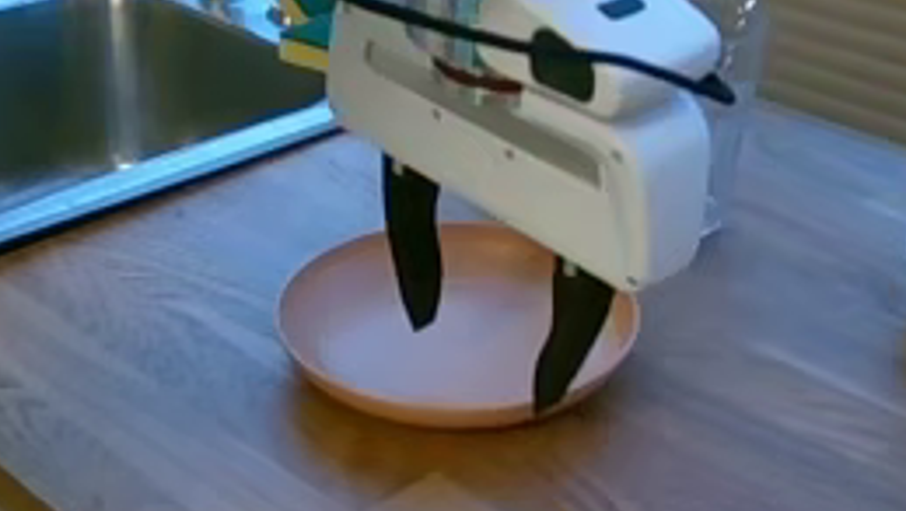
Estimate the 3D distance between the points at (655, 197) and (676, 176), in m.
0.013
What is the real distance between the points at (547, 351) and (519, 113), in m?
0.112
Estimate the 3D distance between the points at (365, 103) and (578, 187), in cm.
13.1
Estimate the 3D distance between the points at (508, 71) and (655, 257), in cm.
9.1
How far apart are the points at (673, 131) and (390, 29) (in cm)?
14.6
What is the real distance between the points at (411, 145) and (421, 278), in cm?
7.7
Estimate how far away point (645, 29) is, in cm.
50.9
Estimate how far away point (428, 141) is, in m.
0.606
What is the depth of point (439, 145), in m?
0.602
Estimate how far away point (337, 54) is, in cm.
63.1
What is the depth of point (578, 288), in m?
0.581
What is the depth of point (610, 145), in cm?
51.4
